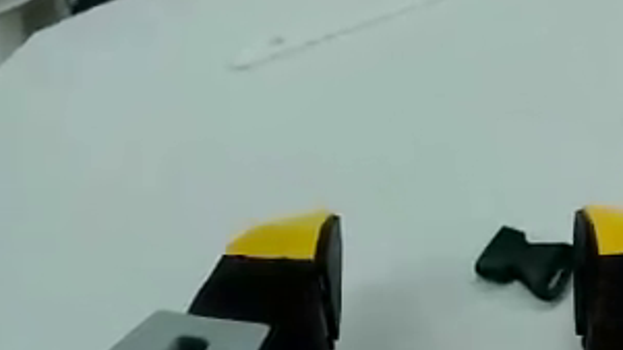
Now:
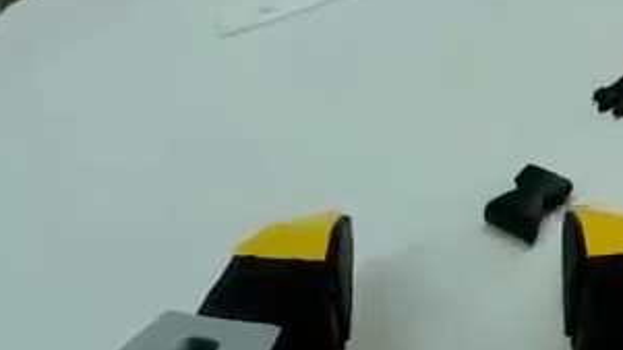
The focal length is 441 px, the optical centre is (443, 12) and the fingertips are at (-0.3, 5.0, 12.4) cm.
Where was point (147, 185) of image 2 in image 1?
[153, 215]
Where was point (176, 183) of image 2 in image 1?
[180, 214]
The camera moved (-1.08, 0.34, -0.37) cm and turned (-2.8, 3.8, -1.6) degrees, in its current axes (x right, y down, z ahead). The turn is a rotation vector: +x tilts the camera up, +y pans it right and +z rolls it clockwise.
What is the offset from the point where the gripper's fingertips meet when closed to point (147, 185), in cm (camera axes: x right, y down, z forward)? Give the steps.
Match in image 1: (153, 215)
Lens distortion: too large to triangulate
Estimated depth ~ 15.7 cm
Right of the camera ~ -13.5 cm
Down from the camera ~ 7.9 cm
Offset = (right, down, depth) - fingertips = (-13.5, 7.9, 15.7) - (-0.3, 5.0, 12.4) = (-13.2, 2.9, 3.3) cm
Would closing now pinch that exact spot? no
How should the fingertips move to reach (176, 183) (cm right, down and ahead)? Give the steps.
Match in image 1: (180, 214)
Lens distortion: too large to triangulate
Estimated depth ~ 16.0 cm
Right of the camera ~ -11.9 cm
Down from the camera ~ 7.6 cm
Offset = (right, down, depth) - fingertips = (-11.9, 7.6, 16.0) - (-0.3, 5.0, 12.4) = (-11.6, 2.6, 3.6) cm
Would closing now pinch that exact spot? no
